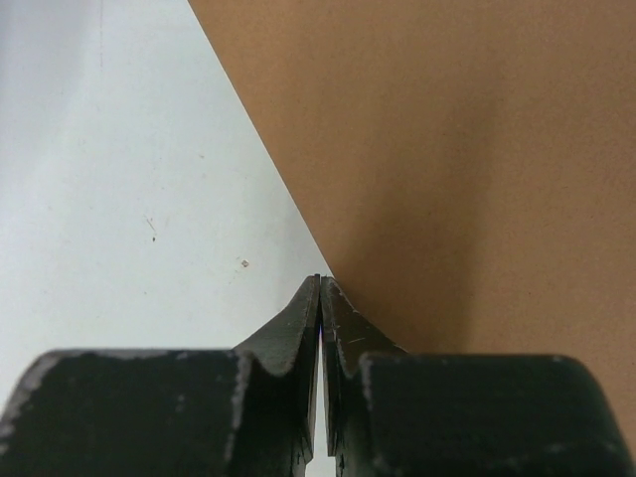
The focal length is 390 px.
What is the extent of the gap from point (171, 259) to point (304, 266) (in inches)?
3.42

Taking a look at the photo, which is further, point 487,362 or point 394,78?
point 394,78

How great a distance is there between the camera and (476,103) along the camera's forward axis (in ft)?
0.448

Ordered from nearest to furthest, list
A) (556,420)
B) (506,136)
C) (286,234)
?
(556,420), (506,136), (286,234)

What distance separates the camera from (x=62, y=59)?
25.8 cm

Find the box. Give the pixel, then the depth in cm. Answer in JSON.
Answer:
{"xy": [447, 149], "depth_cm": 13.9}

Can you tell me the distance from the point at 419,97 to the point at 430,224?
1.79 inches

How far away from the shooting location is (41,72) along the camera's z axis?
0.870 ft

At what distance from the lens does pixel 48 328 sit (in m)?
0.274

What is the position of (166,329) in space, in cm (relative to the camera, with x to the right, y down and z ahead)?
(-9.6, 5.4, 23.9)

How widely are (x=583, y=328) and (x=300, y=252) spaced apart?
12.9 cm

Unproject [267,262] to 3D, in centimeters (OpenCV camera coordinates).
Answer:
(-3.0, 1.2, 21.3)

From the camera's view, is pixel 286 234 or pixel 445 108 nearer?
pixel 445 108

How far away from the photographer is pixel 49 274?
0.271m

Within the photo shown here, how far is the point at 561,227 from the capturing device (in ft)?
0.449

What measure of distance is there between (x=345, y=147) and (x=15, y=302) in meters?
0.287

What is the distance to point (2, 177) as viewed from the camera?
0.927 ft

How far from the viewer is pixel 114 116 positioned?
9.67 inches
